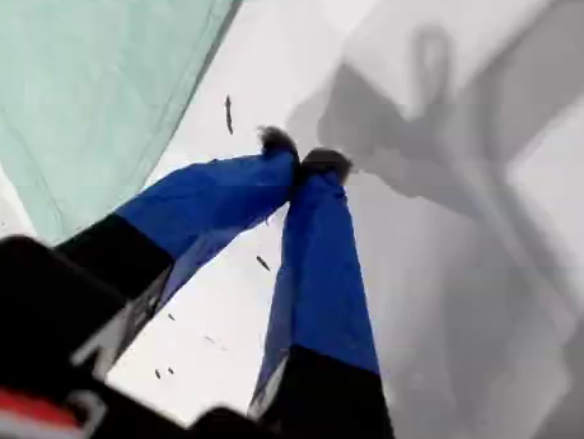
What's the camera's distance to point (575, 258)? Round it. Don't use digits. Fifteen centimetres
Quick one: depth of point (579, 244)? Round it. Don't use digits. Fifteen centimetres
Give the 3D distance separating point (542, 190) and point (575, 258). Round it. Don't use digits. Two centimetres
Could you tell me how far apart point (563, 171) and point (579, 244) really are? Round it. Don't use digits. Two centimetres
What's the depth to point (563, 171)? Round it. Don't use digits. Fifteen centimetres
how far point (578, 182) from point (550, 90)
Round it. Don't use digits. Two centimetres
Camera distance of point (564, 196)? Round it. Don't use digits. Fifteen centimetres
